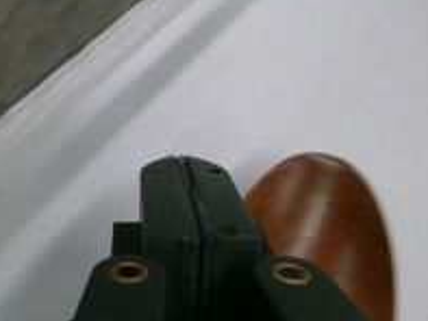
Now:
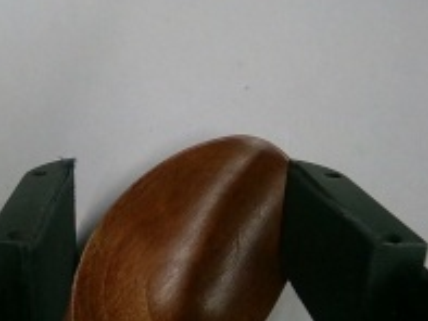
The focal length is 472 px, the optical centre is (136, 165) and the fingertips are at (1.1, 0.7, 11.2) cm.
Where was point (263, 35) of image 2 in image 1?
out of view
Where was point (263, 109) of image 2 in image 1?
out of view
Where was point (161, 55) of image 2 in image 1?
[396, 153]
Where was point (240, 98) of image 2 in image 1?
out of view
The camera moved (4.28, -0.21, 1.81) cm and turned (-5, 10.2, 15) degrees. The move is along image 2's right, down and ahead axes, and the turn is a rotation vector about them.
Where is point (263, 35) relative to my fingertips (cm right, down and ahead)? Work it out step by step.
In image 1: out of view, so can't triangulate
Estimated depth ≈ 15.1 cm
Right of the camera = (x − centre x) × depth ÷ focal length = (263 − 136) × 15.1 ÷ 472 = 4.1 cm
Down from the camera = (y − centre y) × depth ÷ focal length = (35 − 165) × 15.1 ÷ 472 = -4.2 cm
From the fingertips = (right, down, depth) − fingertips = (4.1, -4.2, 15.1) − (1.1, 0.7, 11.2) = (3.0, -4.9, 3.9) cm
If I closed now, would that point be between the fingertips? no
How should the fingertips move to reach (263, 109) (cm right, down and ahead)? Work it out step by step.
In image 1: out of view, so can't triangulate
Estimated depth ≈ 13.9 cm
Right of the camera = (x − centre x) × depth ÷ focal length = (263 − 136) × 13.9 ÷ 472 = 3.7 cm
Down from the camera = (y − centre y) × depth ÷ focal length = (109 − 165) × 13.9 ÷ 472 = -1.6 cm
From the fingertips = (right, down, depth) − fingertips = (3.7, -1.6, 13.9) − (1.1, 0.7, 11.2) = (2.6, -2.3, 2.7) cm
If I closed now, would that point be between the fingertips? no
